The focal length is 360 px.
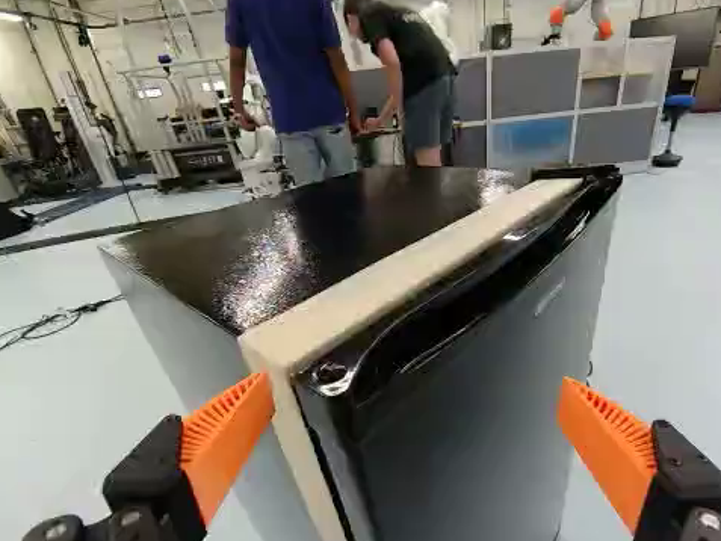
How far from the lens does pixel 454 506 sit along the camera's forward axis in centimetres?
26.5

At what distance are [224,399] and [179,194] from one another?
6.015 meters

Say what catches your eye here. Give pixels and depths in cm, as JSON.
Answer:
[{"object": "pale strip", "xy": [401, 269], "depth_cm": 26.0}]

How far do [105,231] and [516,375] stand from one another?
4686 millimetres

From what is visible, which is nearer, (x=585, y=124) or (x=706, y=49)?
(x=585, y=124)

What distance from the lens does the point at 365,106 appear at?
10.220ft

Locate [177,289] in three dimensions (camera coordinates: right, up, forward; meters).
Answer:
(-0.135, -0.016, 0.297)

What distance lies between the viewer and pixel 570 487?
0.791 meters

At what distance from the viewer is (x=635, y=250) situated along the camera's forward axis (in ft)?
6.269

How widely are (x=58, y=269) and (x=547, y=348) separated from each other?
3756 mm

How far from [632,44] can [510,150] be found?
1364 millimetres

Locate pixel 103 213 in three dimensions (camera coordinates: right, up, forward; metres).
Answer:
(-3.103, 0.662, 5.036)

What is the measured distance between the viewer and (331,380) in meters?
0.172

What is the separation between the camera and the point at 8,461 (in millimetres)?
1262

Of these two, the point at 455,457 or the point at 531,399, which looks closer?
the point at 455,457

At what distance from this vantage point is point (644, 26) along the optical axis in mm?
5961

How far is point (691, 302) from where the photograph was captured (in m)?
1.366

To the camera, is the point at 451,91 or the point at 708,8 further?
the point at 708,8
